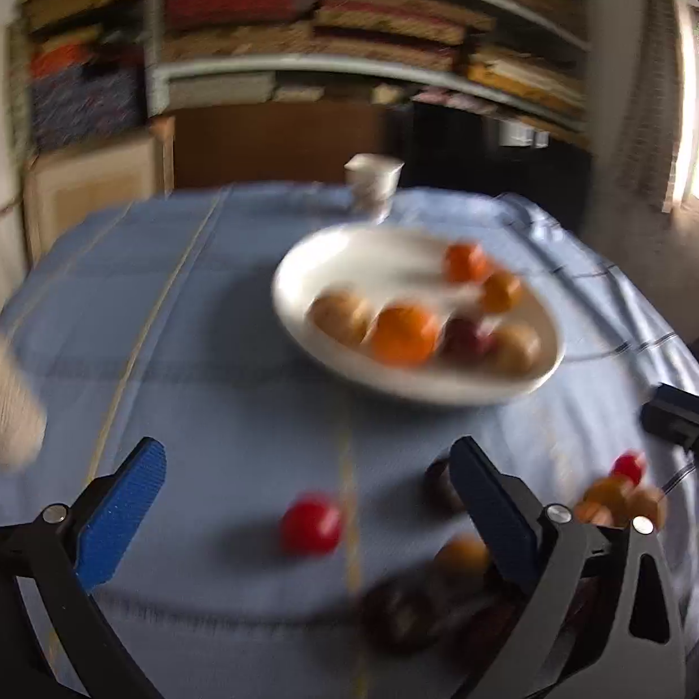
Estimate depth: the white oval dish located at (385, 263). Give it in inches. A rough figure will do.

around 14 inches

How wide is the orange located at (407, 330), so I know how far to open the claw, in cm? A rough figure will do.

around 5 centimeters

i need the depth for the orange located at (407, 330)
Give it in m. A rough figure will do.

around 0.23 meters

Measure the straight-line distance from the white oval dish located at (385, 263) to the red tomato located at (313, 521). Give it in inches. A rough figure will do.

around 11 inches

